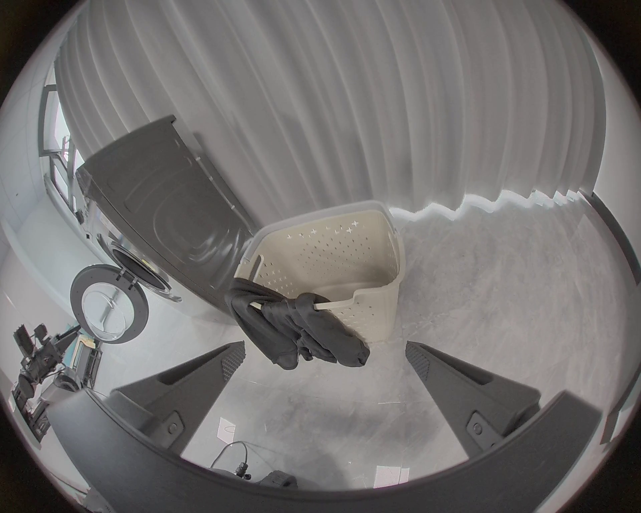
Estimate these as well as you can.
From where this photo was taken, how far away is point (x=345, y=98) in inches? Depth: 17.9in.
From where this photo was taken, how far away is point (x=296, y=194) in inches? Depth: 32.5in.
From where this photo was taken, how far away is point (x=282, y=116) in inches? Depth: 22.5in.
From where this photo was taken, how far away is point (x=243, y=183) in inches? Depth: 30.5in.
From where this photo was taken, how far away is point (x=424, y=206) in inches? Depth: 29.5in.
